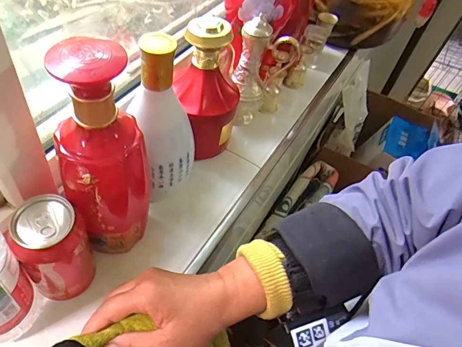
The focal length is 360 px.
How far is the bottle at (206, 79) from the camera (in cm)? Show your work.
Endpoints: (197, 18), (214, 157)
Physical size: about 18.3 cm
Size in pixels = sqrt((214 - 197)^2 + (157 - 18)^2) = 140 px
Distance = focal length * physical size / size in pixels = 360 * 18.3 / 140 = 47.1 cm
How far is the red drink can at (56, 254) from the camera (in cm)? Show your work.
Endpoints: (25, 202), (84, 291)
Physical size: about 10.2 cm
Size in pixels = sqrt((84 - 25)^2 + (291 - 202)^2) = 107 px
Distance = focal length * physical size / size in pixels = 360 * 10.2 / 107 = 34.3 cm
